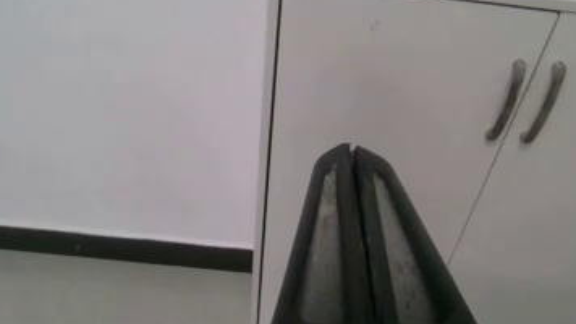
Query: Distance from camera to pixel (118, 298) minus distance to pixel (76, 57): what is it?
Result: 0.225 metres.
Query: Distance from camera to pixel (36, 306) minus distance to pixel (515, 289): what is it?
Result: 0.321 metres.
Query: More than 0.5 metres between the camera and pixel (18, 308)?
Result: Yes.
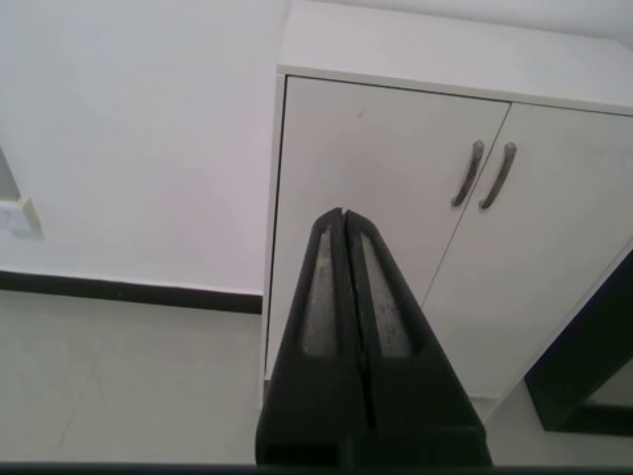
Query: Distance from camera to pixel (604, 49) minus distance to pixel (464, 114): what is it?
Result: 0.154 metres.
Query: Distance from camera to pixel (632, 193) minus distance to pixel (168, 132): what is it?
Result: -0.233 metres.
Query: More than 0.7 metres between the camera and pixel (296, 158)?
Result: No.
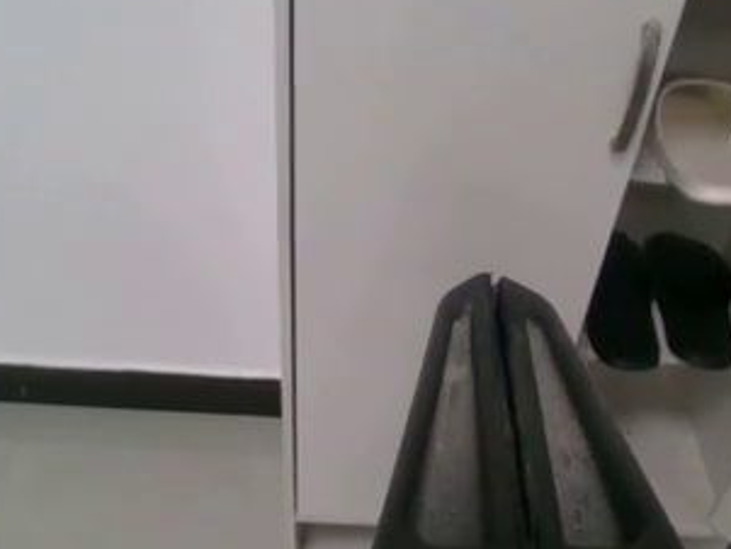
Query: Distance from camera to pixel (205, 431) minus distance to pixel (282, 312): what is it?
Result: 0.452 metres.
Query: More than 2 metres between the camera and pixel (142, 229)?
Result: No.
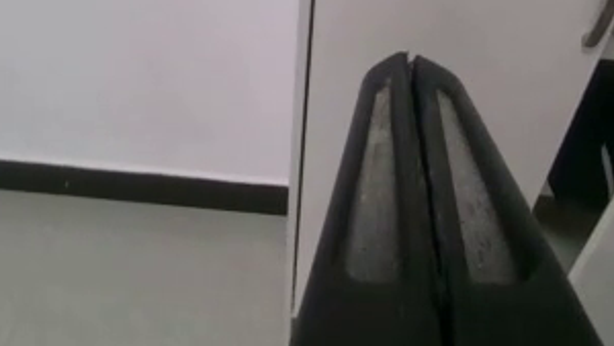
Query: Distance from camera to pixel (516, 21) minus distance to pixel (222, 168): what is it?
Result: -0.559 metres.
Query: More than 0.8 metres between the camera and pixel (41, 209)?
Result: Yes.
